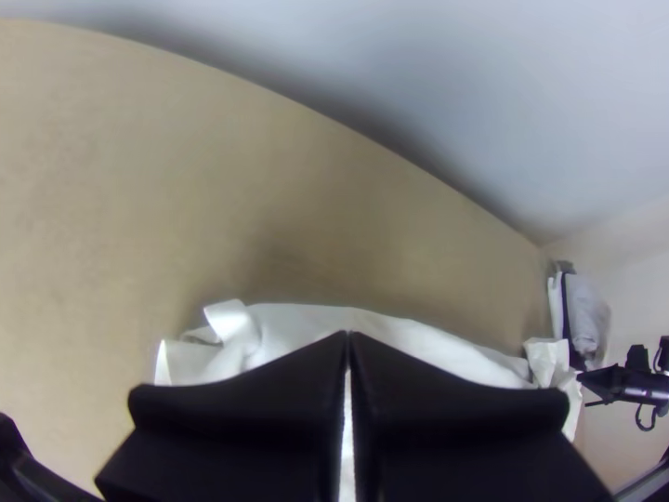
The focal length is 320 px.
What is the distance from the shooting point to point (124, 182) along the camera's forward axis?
14.9cm

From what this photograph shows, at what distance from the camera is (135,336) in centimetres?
13.2

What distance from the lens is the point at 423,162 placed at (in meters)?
0.640

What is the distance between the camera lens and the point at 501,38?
1.119ft

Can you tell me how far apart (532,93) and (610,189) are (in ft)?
1.736

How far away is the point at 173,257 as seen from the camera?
0.157 m

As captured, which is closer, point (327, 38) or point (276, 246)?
point (276, 246)

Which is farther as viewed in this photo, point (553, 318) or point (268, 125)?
point (553, 318)

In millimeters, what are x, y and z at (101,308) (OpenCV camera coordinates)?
(-114, 27, 125)

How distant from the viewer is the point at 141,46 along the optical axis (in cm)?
17.5

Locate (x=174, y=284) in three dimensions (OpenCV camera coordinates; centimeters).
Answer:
(-8.5, 1.7, 15.3)

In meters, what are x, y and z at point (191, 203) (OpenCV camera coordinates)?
(-0.083, -0.028, 0.173)

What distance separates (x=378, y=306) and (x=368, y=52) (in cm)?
36.3

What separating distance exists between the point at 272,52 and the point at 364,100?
0.568ft

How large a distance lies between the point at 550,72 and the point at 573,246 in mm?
976

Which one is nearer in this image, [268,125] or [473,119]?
[268,125]

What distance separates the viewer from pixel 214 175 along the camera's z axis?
0.188 meters

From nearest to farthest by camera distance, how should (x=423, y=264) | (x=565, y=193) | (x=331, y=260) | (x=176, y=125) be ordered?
1. (x=176, y=125)
2. (x=331, y=260)
3. (x=423, y=264)
4. (x=565, y=193)

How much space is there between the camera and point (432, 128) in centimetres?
54.3

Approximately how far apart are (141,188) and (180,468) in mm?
165

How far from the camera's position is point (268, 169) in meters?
0.216

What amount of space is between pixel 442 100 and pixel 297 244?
1.369 feet

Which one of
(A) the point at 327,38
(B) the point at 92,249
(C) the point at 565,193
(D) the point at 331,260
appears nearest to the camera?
(B) the point at 92,249
